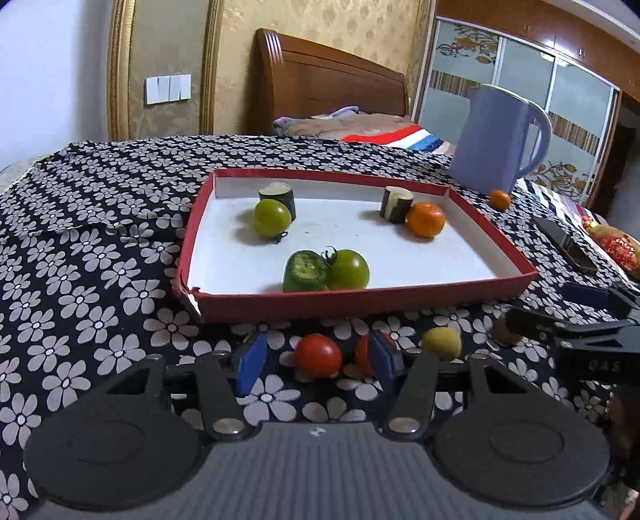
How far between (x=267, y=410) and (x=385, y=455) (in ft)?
0.349

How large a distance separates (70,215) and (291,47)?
123.2cm

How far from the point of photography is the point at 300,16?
3.519 ft

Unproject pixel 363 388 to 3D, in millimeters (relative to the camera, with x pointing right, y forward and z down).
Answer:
(28, 164, 72)

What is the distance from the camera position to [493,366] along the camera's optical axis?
80 mm

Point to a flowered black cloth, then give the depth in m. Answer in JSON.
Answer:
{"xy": [100, 260], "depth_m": 0.216}

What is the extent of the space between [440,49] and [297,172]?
367.2 centimetres

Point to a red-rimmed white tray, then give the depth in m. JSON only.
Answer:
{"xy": [400, 299], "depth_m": 0.207}

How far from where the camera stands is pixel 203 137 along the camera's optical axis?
0.558m

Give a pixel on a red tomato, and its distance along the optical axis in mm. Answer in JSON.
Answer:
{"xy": [318, 355], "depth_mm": 156}

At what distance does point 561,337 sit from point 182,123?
111.1cm

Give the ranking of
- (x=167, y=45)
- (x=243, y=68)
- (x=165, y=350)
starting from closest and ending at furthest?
(x=165, y=350) < (x=167, y=45) < (x=243, y=68)

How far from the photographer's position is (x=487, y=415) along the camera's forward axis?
0.185 feet

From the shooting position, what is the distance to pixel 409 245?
0.995 ft

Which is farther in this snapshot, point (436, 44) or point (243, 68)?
point (436, 44)

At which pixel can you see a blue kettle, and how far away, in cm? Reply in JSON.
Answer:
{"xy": [496, 144], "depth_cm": 49.0}

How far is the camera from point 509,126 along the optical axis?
0.461 metres

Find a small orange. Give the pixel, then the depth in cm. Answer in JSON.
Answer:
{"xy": [500, 199], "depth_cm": 46.6}

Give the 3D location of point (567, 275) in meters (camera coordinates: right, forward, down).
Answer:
(0.368, 0.325, 0.014)

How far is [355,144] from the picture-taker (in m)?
0.621

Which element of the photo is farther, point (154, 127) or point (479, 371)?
point (154, 127)

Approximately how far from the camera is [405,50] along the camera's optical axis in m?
2.090
